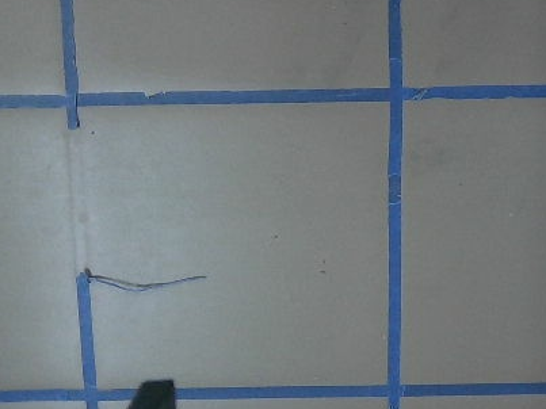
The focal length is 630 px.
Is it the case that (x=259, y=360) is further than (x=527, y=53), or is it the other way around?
(x=259, y=360)

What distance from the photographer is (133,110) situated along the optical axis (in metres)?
0.485

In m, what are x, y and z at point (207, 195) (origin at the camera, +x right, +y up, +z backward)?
(-0.050, 0.007, -0.496)

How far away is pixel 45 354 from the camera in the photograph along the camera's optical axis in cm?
53.3

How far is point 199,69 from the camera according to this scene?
475 millimetres

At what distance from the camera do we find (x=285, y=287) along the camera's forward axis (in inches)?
19.99

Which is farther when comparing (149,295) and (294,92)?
(149,295)

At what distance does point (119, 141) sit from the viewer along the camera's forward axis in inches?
19.34

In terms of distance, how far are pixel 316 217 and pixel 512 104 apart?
174mm

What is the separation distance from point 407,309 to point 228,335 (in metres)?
0.145

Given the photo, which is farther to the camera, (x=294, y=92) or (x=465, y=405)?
(x=465, y=405)

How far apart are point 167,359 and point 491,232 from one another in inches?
10.98

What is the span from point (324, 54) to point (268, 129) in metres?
0.071

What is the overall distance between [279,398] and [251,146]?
209mm

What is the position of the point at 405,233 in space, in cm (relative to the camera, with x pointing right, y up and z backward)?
(10.4, -2.3, -49.2)

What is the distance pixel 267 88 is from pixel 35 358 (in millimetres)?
289

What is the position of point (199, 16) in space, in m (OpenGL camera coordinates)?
(-0.055, 0.140, -0.467)

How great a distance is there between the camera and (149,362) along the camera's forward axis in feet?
1.734

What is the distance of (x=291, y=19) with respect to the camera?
0.463 metres

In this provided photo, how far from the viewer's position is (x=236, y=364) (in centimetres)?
52.4

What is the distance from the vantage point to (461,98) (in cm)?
46.7
